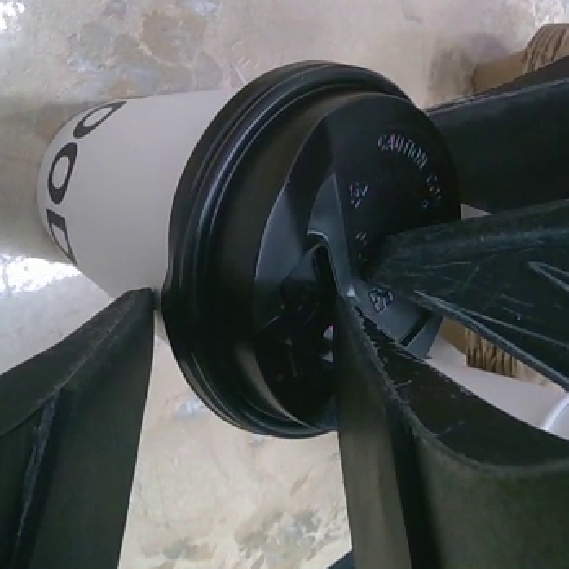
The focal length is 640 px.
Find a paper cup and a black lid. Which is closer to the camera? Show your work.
Paper cup: pixel (113, 165), depth ≈ 17.1 cm
Black lid: pixel (320, 162), depth ≈ 13.1 cm
Compare the depths: 13.1 < 17.1
Answer: black lid
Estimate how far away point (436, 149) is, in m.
0.163
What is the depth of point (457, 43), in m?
0.378
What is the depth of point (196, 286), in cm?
12.7
